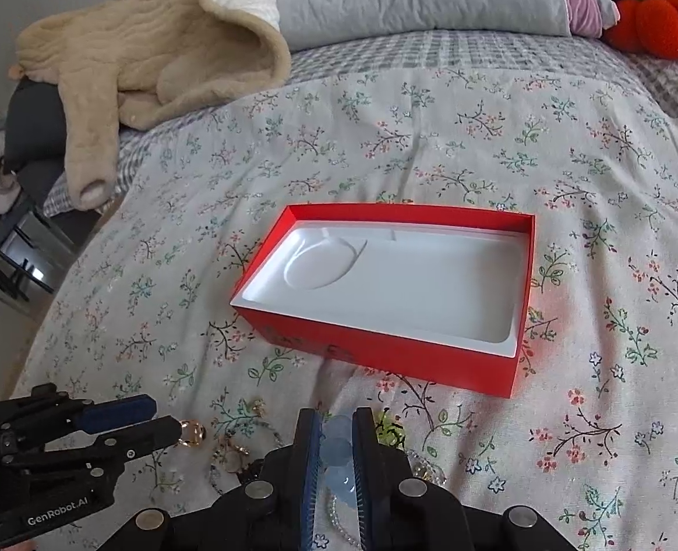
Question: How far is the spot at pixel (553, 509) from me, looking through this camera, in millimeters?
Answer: Roughly 134 millimeters.

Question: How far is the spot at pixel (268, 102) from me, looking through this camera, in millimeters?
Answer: Roughly 488 millimeters.

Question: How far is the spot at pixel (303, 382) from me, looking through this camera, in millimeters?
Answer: Roughly 241 millimeters.

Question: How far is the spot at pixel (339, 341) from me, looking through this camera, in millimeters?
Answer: Roughly 206 millimeters.

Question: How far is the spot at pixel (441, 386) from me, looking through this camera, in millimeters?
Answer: Roughly 201 millimeters.

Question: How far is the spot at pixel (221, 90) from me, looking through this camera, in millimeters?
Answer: Roughly 532 millimeters.

